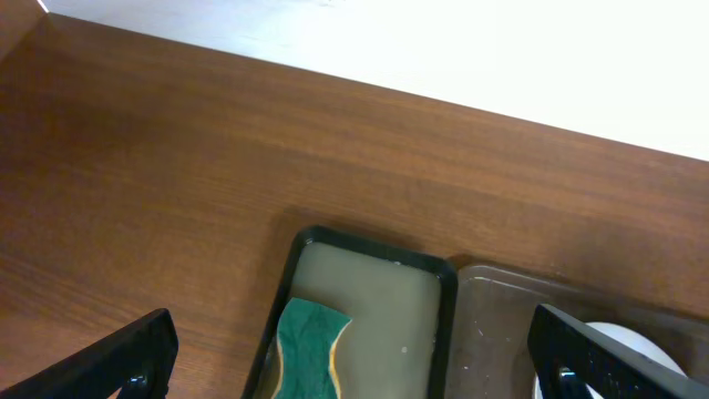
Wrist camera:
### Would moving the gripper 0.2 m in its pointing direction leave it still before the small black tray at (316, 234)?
yes

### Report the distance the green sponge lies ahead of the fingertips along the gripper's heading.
0.204 m in the pointing direction.

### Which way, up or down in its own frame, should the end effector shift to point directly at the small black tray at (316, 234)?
Shift down.

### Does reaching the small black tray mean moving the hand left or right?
From what I can see, left.

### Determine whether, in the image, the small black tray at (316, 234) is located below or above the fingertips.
In the image, the small black tray at (316, 234) is above the fingertips.

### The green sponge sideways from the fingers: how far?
Should be 0.045 m left.

